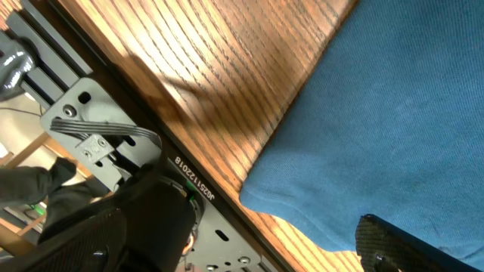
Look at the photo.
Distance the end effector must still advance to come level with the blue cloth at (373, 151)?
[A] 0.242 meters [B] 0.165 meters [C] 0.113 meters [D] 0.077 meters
D
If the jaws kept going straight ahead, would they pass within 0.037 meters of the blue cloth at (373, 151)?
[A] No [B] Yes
A
